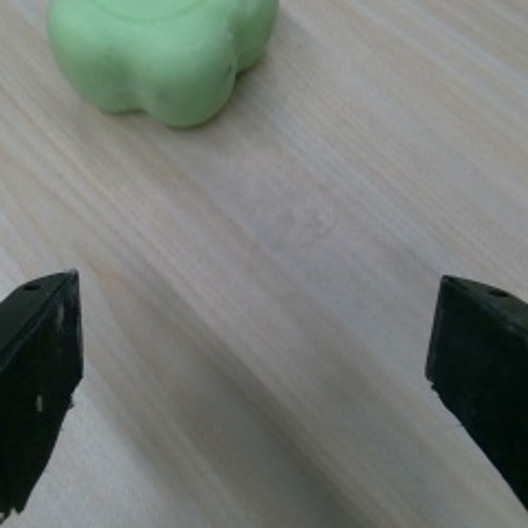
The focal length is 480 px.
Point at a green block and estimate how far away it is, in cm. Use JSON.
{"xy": [168, 51], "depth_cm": 11.9}
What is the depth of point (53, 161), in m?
0.151
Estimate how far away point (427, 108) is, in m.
0.153
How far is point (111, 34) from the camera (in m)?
0.121
